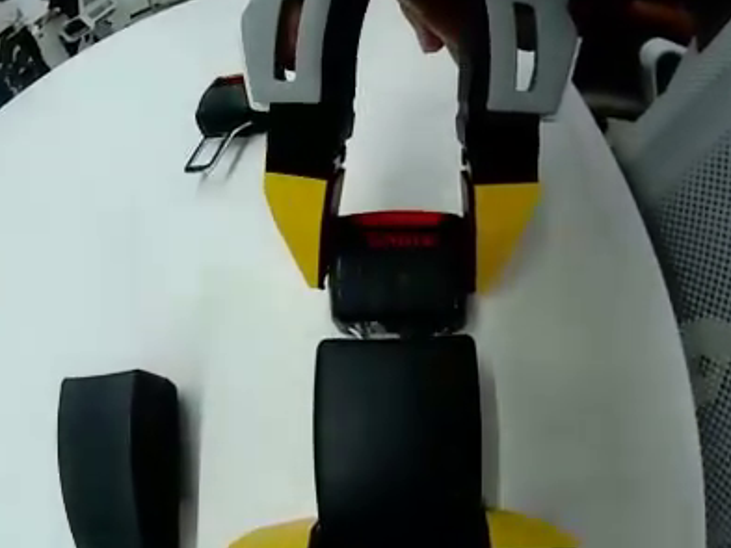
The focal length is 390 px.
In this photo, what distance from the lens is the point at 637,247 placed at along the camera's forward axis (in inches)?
6.19

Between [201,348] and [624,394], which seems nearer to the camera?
[624,394]

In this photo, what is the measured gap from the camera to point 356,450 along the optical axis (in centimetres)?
9.8

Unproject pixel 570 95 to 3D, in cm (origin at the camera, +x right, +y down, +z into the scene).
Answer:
(13.3, -12.5, 22.1)

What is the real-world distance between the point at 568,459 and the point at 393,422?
71 mm

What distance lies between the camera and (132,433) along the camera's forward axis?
11.0cm

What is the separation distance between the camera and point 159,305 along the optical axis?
16.9 cm

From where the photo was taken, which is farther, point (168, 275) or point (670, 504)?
point (168, 275)

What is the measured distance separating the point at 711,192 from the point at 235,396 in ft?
0.794

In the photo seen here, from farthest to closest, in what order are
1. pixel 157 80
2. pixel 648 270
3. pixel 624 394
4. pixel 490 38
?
pixel 157 80, pixel 648 270, pixel 624 394, pixel 490 38

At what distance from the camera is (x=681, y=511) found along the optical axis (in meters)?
0.095

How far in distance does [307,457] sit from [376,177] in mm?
132

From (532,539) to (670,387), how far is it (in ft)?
0.336

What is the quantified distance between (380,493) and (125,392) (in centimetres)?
9.4

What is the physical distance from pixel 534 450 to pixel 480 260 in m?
0.070

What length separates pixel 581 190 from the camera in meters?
0.177

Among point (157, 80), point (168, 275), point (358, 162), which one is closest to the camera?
point (168, 275)

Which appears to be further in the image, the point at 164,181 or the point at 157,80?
the point at 157,80

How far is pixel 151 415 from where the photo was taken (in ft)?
0.394

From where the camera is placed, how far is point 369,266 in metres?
0.133

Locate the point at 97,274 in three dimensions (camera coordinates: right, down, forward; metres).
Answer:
(-0.152, -0.005, 0.186)

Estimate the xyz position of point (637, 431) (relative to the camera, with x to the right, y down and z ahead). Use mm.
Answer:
(104, 58, 116)

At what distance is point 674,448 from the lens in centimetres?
10.9
